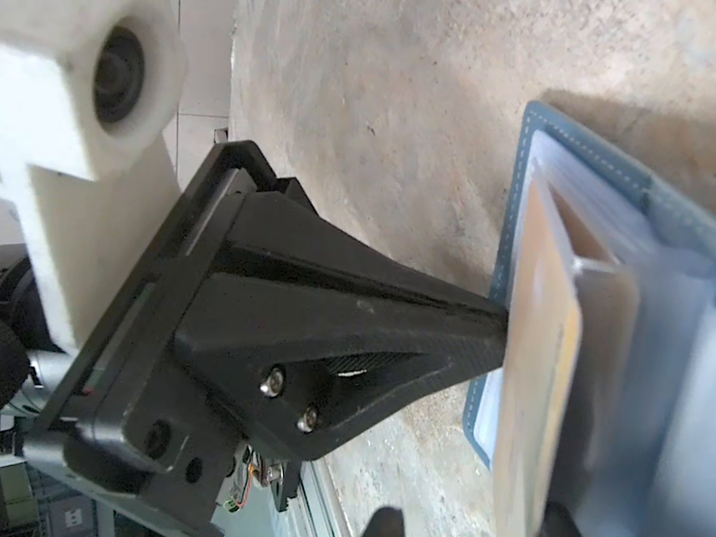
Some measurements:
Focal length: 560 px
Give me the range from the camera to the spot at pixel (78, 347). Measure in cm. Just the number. 15.7
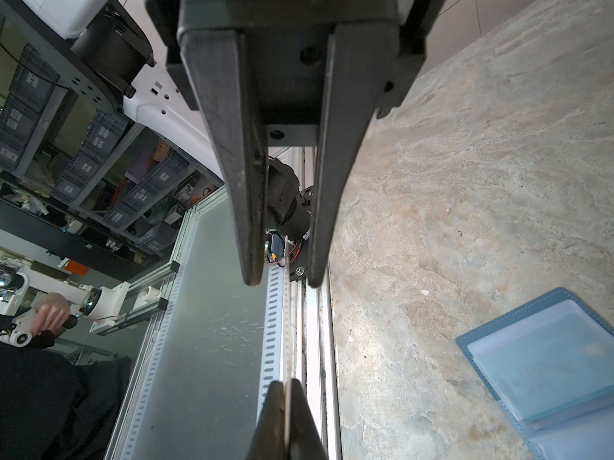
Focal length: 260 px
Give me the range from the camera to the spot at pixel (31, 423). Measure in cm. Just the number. 60.7
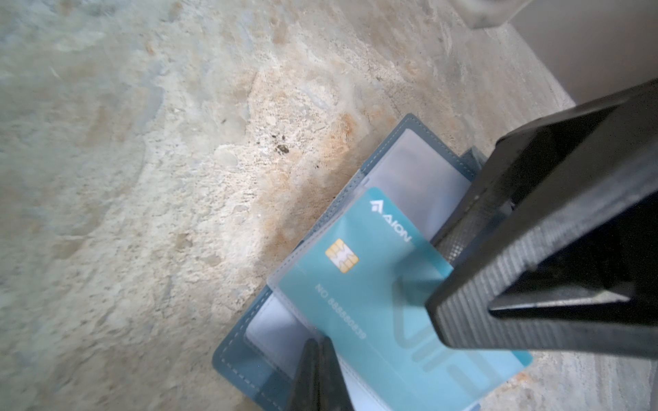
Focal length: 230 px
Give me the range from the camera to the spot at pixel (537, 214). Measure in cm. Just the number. 6.1
